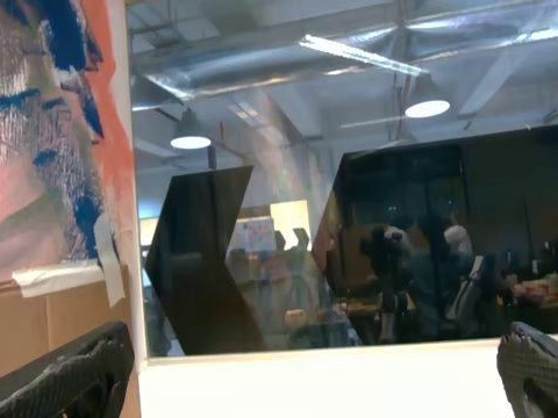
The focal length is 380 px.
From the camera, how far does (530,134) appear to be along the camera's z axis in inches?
29.10

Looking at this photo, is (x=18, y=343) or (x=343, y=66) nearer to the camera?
(x=18, y=343)

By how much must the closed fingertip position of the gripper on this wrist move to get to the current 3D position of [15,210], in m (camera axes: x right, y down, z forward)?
(-0.437, -0.031, 0.559)

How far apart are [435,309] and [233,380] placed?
0.467 m

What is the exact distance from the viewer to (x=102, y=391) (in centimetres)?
8.9

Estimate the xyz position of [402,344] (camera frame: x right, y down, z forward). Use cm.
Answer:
(26.8, 29.3, 79.3)

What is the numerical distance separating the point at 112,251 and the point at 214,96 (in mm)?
424

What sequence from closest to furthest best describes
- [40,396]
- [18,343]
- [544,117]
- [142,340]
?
[40,396] → [18,343] → [544,117] → [142,340]

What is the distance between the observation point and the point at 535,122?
2.422 feet

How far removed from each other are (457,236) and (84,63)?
2.877 ft

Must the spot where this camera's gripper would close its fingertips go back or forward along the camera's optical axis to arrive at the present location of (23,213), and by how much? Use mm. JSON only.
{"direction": "forward", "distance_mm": 572}

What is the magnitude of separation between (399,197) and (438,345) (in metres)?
0.323

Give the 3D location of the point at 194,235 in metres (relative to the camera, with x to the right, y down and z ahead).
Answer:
(-0.198, 0.062, 0.920)

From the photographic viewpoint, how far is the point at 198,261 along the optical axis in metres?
0.916

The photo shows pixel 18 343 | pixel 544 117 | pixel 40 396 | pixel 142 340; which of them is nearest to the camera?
pixel 40 396

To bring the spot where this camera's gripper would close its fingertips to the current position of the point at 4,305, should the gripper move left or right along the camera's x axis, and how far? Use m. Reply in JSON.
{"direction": "left", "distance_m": 0.428}

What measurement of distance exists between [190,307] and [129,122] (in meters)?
0.476

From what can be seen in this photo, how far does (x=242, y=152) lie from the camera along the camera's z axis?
0.899 meters

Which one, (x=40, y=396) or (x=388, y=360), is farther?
(x=388, y=360)

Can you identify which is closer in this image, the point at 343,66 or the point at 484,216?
the point at 484,216

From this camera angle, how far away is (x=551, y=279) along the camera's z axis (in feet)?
2.360

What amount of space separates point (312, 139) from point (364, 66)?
203 mm

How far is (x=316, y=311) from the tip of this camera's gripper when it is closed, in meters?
0.778

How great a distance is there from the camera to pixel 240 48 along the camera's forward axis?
0.918 m

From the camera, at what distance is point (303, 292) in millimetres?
852

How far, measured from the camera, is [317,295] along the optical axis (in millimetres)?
844

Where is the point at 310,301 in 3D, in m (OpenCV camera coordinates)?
(0.074, 0.208, 0.848)
